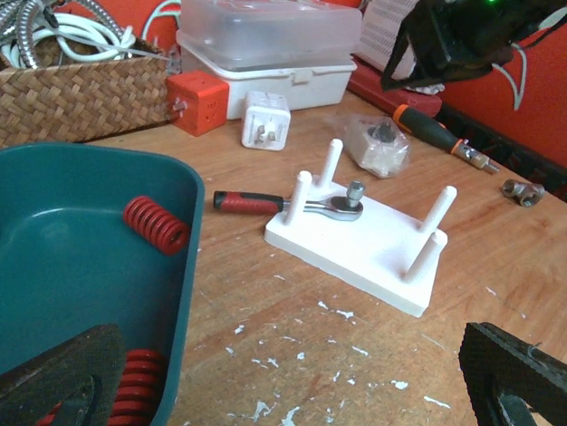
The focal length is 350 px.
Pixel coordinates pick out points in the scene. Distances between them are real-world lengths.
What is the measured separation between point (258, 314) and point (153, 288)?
0.083m

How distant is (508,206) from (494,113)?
26.1 centimetres

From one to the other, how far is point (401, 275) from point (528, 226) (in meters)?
0.251

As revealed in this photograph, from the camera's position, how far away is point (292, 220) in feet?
1.083

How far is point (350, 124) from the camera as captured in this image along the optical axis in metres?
0.497

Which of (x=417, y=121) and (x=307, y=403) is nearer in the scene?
(x=307, y=403)

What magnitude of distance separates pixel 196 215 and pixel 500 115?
2.077ft

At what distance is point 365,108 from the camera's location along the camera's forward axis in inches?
25.66

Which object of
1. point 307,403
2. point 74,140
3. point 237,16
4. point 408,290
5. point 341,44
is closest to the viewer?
point 307,403

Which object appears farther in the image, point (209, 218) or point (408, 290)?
point (209, 218)

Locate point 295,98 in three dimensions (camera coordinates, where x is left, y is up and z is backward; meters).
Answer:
(-0.019, 0.180, -0.557)

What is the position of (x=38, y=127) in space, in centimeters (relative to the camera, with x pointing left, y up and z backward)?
(24.3, 8.5, -35.1)

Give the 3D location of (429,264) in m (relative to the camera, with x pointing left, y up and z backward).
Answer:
(-0.122, -0.043, -0.292)

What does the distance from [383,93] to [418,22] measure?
33.5 centimetres

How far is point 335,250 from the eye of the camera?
0.325 m

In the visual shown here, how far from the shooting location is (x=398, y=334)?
28.5 centimetres

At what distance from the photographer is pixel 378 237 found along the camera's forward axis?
0.350 meters

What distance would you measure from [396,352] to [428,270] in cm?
9.0

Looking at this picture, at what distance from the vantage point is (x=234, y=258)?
12.39 inches

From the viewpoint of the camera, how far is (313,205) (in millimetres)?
362

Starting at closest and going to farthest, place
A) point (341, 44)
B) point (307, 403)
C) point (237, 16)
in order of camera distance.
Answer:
point (307, 403) < point (237, 16) < point (341, 44)

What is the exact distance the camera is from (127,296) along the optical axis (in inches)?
10.33

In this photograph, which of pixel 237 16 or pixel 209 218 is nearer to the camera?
pixel 209 218
